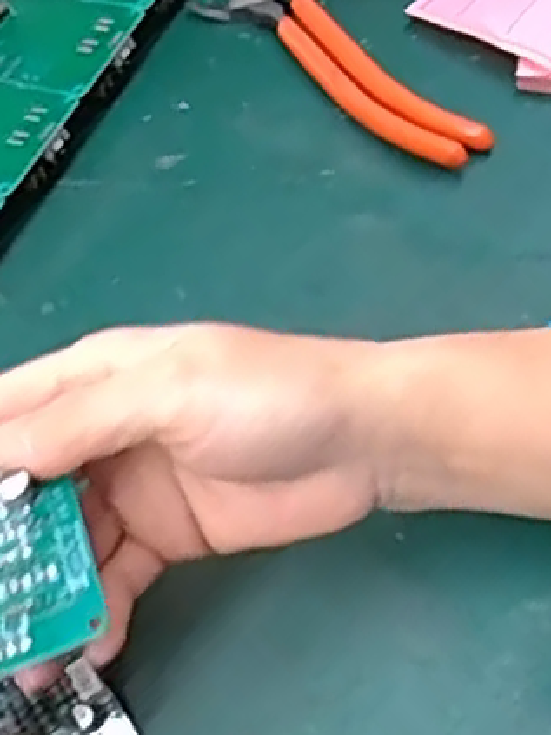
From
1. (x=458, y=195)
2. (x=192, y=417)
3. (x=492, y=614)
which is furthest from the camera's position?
(x=458, y=195)

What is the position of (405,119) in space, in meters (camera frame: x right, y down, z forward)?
(0.048, -0.093, 0.391)

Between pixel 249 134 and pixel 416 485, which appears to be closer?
pixel 416 485

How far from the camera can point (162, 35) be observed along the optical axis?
17.53 inches

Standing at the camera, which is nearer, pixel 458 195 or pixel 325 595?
pixel 325 595

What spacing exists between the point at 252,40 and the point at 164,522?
22.7 centimetres

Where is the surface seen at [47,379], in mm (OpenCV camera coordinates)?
(-56, 2, 277)

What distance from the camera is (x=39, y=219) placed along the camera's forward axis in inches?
16.07

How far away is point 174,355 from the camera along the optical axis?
0.856 ft

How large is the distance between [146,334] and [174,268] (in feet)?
0.382

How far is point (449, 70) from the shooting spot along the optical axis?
1.345 ft

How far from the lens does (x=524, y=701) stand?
30.0 cm

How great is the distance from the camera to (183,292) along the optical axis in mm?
384

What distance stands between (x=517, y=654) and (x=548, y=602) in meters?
0.018

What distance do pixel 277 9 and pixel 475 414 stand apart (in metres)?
0.226

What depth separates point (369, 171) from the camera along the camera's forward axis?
1.292 feet

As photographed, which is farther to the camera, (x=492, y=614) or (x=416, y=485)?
(x=492, y=614)

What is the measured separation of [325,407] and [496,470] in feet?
0.176

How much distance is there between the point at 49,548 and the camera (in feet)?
0.863

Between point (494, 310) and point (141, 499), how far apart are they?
0.457ft

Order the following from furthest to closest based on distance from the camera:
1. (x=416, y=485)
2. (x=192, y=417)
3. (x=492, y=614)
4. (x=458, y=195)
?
(x=458, y=195)
(x=492, y=614)
(x=416, y=485)
(x=192, y=417)

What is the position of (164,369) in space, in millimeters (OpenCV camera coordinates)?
(-26, 0, 257)

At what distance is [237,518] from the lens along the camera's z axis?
0.291 m
